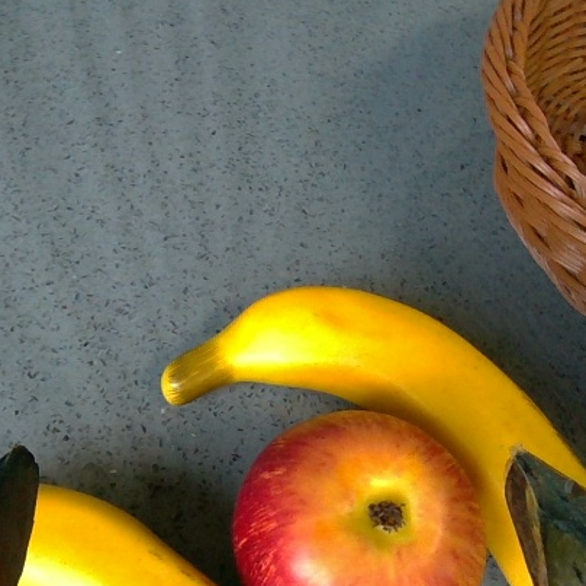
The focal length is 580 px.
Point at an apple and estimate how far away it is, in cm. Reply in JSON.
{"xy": [357, 530], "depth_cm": 15.1}
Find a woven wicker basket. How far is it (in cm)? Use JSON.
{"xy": [570, 58], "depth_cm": 28.5}
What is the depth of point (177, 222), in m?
0.28
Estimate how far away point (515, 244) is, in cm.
27.7
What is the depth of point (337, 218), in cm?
28.2
